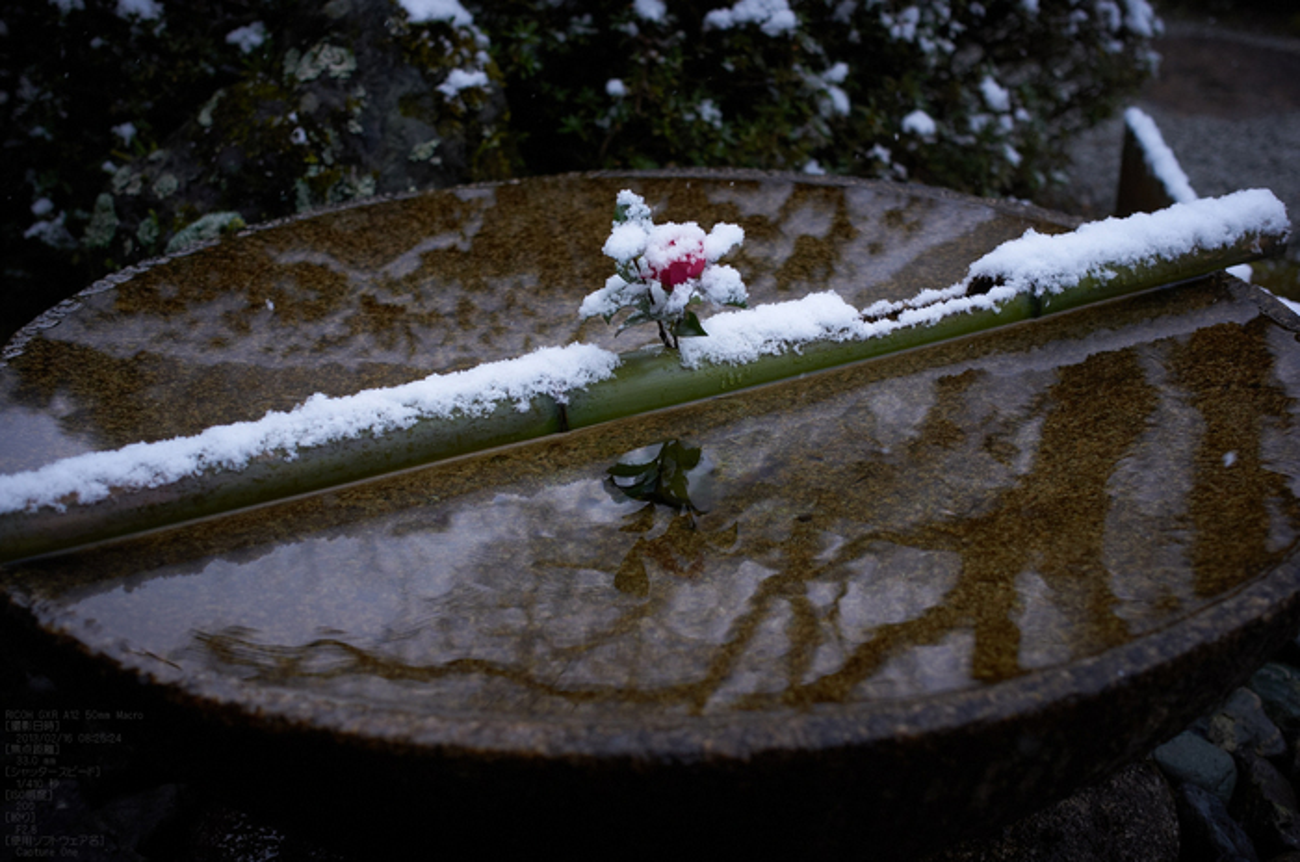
Set the gripper width for the snow on flower @ [665, 272]: how wide is it in m?

0.11 meters

